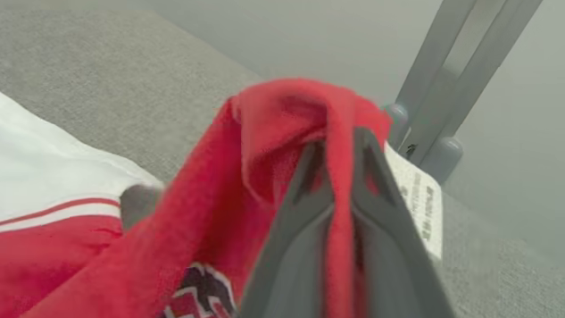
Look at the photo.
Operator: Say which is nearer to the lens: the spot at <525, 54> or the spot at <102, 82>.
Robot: the spot at <102, 82>
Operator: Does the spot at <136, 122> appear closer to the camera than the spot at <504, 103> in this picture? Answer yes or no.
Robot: yes
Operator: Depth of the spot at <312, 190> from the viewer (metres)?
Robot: 0.088 m
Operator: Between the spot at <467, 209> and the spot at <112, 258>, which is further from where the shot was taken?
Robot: the spot at <467, 209>
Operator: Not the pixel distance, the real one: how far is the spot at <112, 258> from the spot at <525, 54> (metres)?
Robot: 0.485 m
